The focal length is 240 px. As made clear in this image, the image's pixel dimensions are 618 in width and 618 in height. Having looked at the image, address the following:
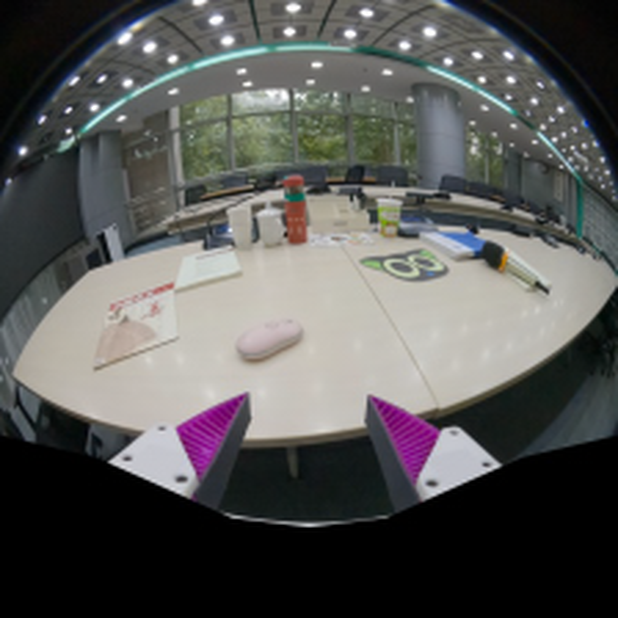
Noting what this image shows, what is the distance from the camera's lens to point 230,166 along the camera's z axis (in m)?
4.468

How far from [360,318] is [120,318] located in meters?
0.548

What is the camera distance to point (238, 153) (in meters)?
4.345

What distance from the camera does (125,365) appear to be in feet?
1.070

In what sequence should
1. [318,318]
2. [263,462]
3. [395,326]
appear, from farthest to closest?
[263,462] → [318,318] → [395,326]

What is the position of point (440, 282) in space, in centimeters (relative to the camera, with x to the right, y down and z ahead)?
(30.7, -6.0, 50.7)

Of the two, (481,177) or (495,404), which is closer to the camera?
(495,404)

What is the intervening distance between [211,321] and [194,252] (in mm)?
497

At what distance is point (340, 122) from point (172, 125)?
3855 mm

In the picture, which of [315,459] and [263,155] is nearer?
[315,459]

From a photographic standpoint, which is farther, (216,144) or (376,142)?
(376,142)

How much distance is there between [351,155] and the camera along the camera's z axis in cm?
484.0

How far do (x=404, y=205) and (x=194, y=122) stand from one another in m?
4.951

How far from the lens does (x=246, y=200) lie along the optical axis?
1.929 metres

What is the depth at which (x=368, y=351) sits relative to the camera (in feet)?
1.125

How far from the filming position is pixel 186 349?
14.33 inches

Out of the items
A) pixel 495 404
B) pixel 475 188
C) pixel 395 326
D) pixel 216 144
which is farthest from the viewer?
pixel 216 144

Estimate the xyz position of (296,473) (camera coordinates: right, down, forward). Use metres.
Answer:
(-0.050, 0.652, 0.789)

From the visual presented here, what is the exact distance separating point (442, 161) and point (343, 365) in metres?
4.590

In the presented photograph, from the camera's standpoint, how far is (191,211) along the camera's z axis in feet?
6.375

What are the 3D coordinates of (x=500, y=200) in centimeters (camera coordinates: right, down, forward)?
(417.8, -236.0, 353.6)

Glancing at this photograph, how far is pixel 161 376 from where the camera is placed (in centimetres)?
31.1

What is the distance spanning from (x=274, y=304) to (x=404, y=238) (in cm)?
57.0
